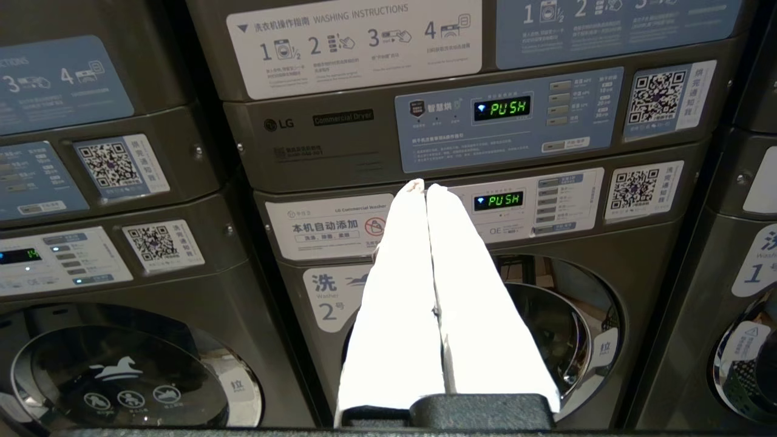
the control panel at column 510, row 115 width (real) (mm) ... 103
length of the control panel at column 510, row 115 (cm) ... 27.7
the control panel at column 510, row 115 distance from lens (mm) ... 499
